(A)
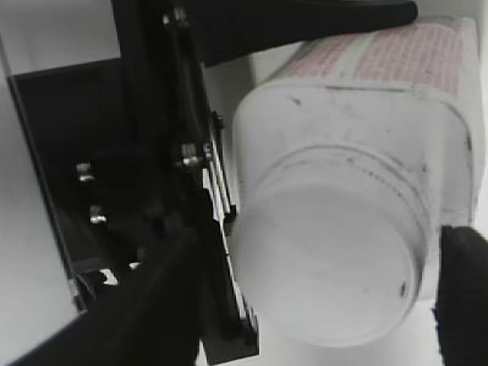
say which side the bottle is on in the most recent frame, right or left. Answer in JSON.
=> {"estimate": "right"}
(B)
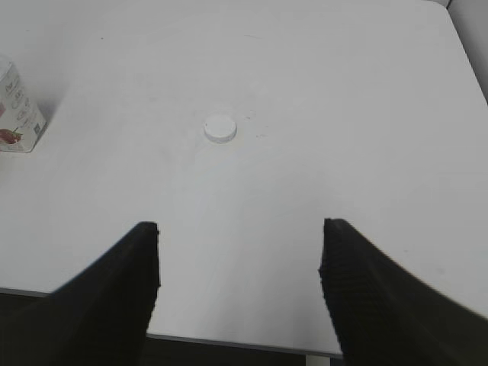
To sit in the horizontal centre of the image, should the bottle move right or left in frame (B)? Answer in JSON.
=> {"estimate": "right"}
